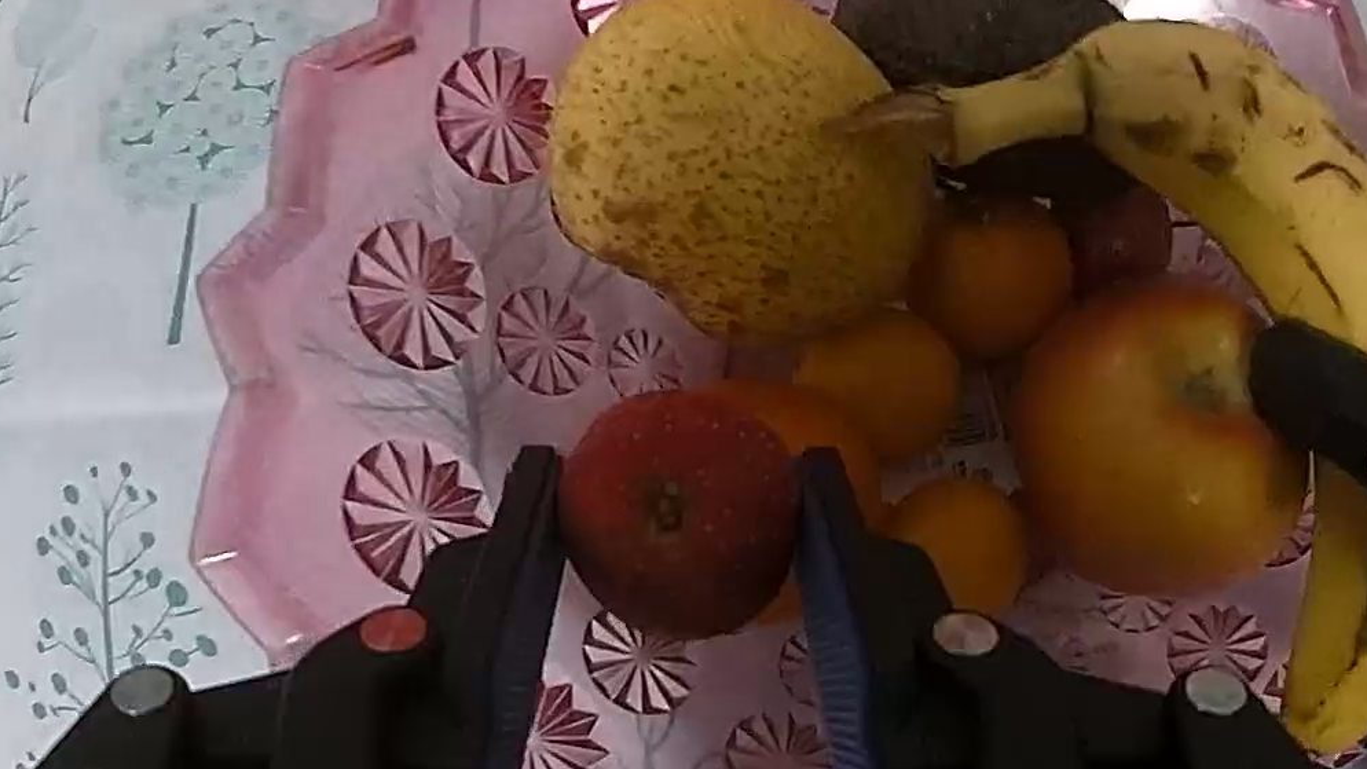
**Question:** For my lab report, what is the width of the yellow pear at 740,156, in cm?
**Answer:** 7.1 centimeters or so.

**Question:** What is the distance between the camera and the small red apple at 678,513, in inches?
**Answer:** Roughly 3.9 inches from the viewpoint.

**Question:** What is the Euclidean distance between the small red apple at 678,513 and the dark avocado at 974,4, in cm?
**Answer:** Somewhere around 11.4 centimeters.

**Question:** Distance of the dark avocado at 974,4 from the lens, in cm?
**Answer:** Roughly 15.3 centimeters.

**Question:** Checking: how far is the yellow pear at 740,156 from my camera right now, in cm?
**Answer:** Approximately 13.0 centimeters.

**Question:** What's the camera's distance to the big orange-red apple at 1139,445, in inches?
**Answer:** Approximately 5.0 inches.

